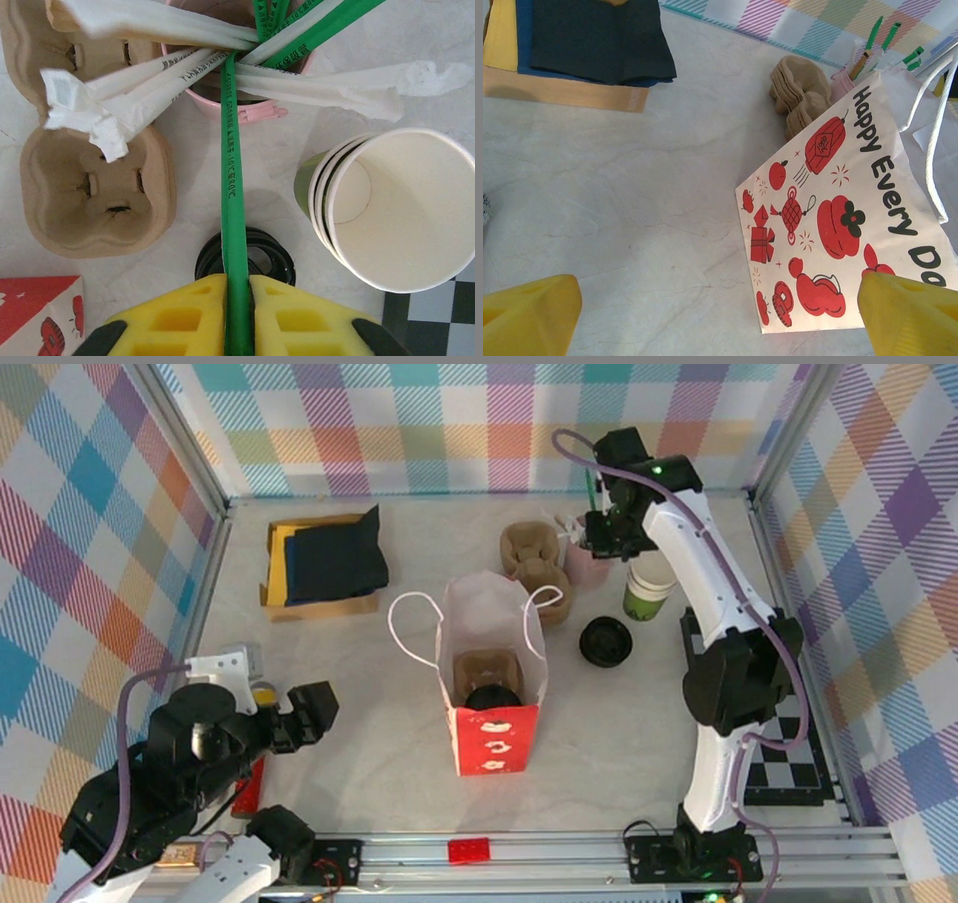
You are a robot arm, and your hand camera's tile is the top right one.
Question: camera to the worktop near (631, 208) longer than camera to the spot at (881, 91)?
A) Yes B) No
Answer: A

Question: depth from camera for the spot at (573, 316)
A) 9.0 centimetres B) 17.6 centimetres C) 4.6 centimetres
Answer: A

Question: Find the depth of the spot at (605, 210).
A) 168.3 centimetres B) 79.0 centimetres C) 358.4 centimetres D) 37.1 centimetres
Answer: D

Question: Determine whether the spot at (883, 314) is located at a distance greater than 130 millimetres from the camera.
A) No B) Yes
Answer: A

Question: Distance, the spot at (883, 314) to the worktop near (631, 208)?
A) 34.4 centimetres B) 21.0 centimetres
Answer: A

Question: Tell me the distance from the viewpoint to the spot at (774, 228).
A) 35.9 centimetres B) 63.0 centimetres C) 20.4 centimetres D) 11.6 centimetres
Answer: A

